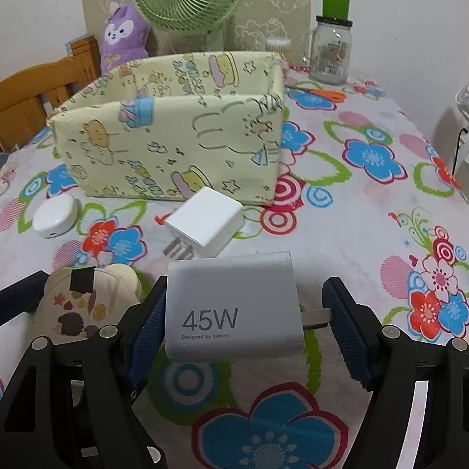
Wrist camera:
Input: Shifting the white cube charger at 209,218 which way, left or right in the camera view, would widen the horizontal gap between it and the purple plush toy? Return JSON.
Output: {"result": "right"}
Input: Which side of the frame, left or right, would you cut away to lose the white cube charger while keeping the purple plush toy? Return JSON.
Output: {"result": "right"}
Input: If both were equally far from the lens, would the yellow cartoon box at 168,126 block more of the view behind it than the white cube charger? Return JSON.
Output: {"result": "yes"}
Input: If a grayscale depth render shows close things white and distant things black, which would be blacker, the white cube charger or the purple plush toy? Return JSON.
Output: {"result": "the purple plush toy"}
Input: If a gripper is opened to exactly fit the white cube charger and then used on the yellow cartoon box at 168,126, would the opening be too narrow or too wide? Return JSON.
Output: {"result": "too narrow"}
Input: If y increases upward from the bottom of the image, is the y of the purple plush toy minus the y of the white cube charger positive or negative? Return JSON.
Output: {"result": "positive"}
